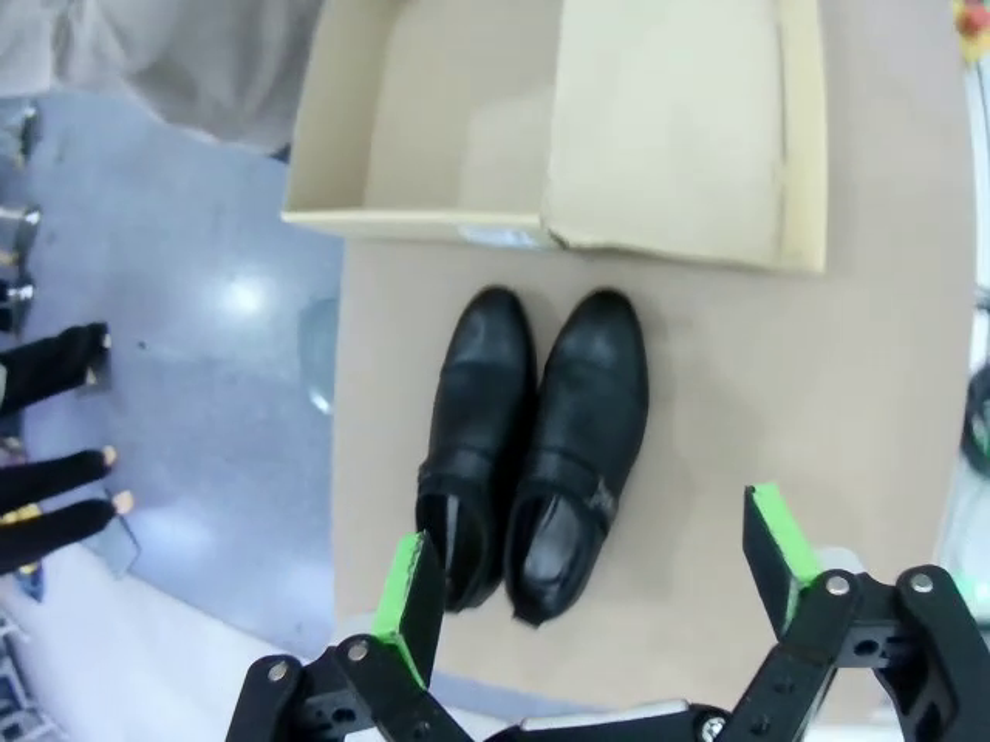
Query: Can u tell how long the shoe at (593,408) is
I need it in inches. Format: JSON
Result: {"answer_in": 10.4}
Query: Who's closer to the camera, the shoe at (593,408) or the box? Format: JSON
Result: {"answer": "box"}
